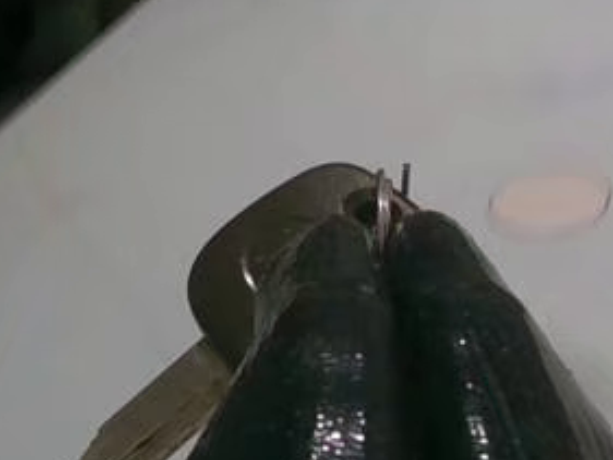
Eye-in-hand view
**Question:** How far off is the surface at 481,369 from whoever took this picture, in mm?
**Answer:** Roughly 66 mm.

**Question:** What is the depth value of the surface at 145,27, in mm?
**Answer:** Somewhere near 828 mm.

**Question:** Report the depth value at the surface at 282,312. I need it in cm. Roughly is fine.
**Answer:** 7 cm from the camera.

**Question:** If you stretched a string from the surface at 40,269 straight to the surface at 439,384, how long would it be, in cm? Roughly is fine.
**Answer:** 39 cm or so.

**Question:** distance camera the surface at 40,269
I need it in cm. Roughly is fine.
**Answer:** About 43 cm.

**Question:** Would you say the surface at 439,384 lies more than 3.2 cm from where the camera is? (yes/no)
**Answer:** yes

